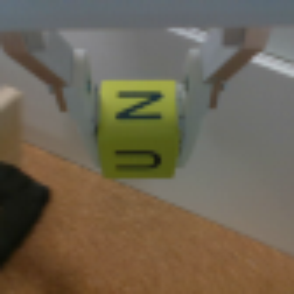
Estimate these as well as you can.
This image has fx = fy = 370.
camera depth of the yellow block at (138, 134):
17.4 centimetres
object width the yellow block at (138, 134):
3.6 centimetres
